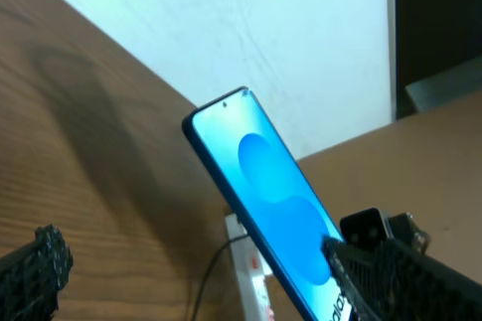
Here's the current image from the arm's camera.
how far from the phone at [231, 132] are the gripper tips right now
0.100 meters
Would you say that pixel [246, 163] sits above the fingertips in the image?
yes
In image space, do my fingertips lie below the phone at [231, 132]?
yes
